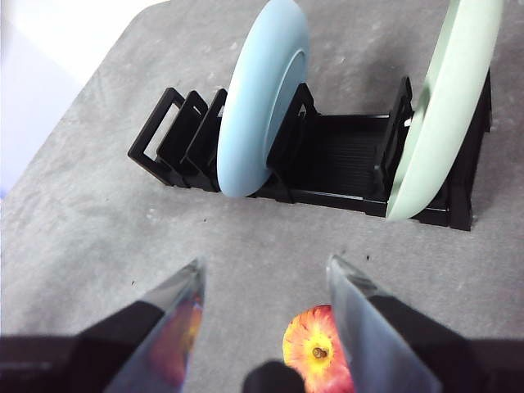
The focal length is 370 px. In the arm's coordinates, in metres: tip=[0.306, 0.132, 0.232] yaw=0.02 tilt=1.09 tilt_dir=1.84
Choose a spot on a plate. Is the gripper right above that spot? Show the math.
Plate: pixel (272, 65)
Spot straight below the gripper: (382, 386)
Error right in the picture: about -0.016 m
Error up in the picture: about 0.194 m
Picture right, in the arm's axes = (cos(yaw), sin(yaw)) = (cos(0.02), sin(0.02)) = (1.000, 0.020)
Picture up, in the arm's axes = (-sin(yaw), cos(yaw)) = (-0.020, 1.000)
Move = error right * picture right + error up * picture up = -0.016 * (1.000, 0.020) + 0.194 * (-0.020, 1.000) = (-0.020, 0.194) m
New position = tip + move = (0.306, 0.132) + (-0.020, 0.194) = (0.286, 0.326) m
Distance to move = sqrt((-0.020)^2 + 0.194^2) = 0.195 m
Lined up (within 0.02 m)? 0.195 >= 0.02, so no
